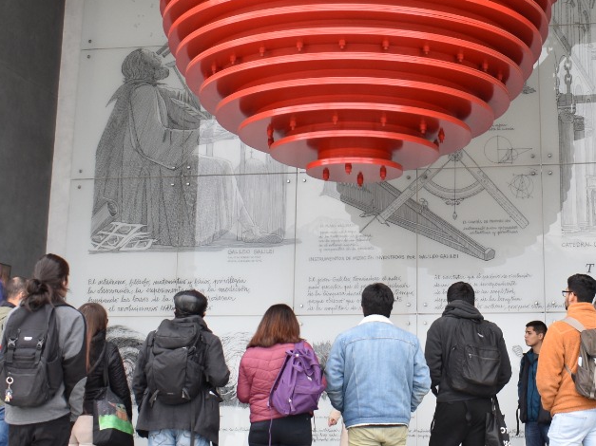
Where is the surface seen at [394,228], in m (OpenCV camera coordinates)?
(0.87, 0.04, 10.36)

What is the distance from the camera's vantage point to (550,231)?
394 inches

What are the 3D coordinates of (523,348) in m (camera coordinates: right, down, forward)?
(1.94, 1.08, 9.82)

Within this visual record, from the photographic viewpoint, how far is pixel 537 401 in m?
8.11

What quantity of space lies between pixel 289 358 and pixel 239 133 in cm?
131

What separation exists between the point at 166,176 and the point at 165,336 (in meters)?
5.62

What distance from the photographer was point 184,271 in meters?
10.8

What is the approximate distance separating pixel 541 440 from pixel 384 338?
298 centimetres

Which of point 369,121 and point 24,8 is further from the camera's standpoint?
point 24,8

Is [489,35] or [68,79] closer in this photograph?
[489,35]

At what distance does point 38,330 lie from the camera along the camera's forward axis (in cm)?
504

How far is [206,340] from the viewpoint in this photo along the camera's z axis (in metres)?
5.51

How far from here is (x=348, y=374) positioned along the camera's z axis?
555 cm

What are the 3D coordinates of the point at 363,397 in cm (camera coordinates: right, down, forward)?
(32, 82, 550)

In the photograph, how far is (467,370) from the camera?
5792mm

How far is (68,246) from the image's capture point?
1126 centimetres

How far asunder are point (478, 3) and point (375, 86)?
65 cm

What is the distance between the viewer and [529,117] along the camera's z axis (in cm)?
1024

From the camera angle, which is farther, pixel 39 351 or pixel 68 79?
pixel 68 79

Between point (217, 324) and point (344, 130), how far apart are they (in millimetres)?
5194

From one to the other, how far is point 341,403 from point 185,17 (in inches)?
82.2
